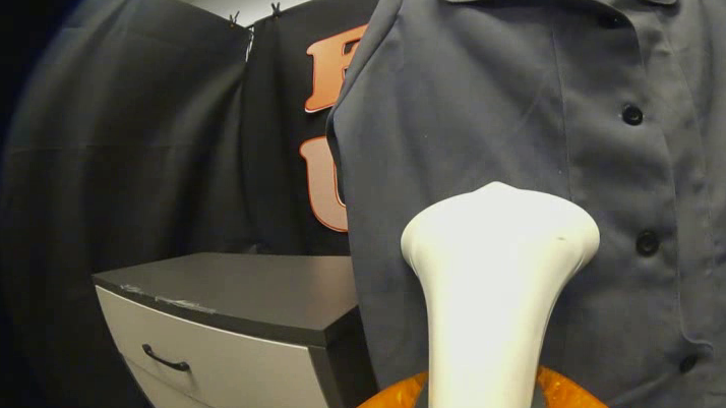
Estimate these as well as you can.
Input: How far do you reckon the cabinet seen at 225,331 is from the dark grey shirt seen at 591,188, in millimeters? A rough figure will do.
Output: 308 mm
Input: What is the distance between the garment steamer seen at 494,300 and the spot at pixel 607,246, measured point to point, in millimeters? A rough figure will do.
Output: 104 mm
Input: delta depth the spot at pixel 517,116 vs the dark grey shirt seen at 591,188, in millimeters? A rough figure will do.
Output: 29 mm
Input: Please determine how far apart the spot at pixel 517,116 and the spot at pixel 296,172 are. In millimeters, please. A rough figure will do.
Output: 923 mm
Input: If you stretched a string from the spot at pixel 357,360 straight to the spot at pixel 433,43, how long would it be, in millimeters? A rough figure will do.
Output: 288 mm
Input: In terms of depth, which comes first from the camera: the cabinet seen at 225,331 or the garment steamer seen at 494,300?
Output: The garment steamer
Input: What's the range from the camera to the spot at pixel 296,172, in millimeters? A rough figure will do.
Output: 1061 mm
